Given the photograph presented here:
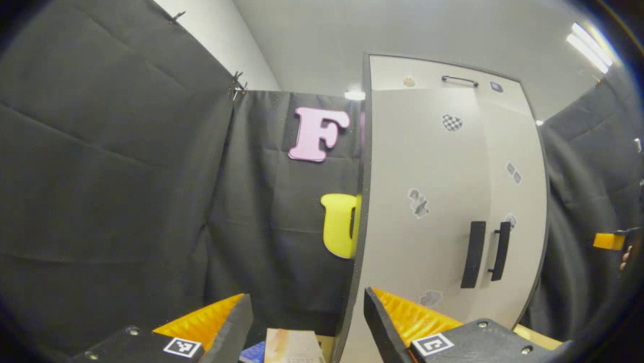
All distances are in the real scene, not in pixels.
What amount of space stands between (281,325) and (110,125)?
1069 mm

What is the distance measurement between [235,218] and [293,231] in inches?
9.77

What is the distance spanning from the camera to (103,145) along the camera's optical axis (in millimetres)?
416

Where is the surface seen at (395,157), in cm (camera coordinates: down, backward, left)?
(-5.4, -44.0, -14.7)

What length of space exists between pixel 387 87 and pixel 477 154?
0.983 feet

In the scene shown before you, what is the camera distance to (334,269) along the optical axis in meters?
0.90

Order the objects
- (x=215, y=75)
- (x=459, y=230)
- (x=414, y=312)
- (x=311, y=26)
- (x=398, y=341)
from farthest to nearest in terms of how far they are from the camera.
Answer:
(x=311, y=26)
(x=215, y=75)
(x=459, y=230)
(x=414, y=312)
(x=398, y=341)

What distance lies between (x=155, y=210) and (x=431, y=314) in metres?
0.81

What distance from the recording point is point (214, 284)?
775 mm

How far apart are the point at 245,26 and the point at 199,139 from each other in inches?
61.13

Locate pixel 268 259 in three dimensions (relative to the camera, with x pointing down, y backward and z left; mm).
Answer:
(363, -874, 215)

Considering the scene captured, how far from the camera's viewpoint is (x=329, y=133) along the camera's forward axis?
109.4 centimetres

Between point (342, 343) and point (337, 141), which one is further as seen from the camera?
point (337, 141)

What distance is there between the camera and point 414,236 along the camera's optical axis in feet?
1.29

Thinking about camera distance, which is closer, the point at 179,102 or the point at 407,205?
the point at 407,205

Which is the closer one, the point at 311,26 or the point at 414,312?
the point at 414,312

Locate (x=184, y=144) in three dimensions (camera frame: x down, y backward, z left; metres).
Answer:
(-0.162, -0.767, 0.529)

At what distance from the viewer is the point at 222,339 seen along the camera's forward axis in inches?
2.91

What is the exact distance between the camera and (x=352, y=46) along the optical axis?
6.216 feet

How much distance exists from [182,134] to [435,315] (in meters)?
0.93

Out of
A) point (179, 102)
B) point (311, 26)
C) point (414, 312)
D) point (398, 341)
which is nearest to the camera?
point (398, 341)

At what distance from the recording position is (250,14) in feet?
4.75

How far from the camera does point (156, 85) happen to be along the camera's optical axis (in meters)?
0.59
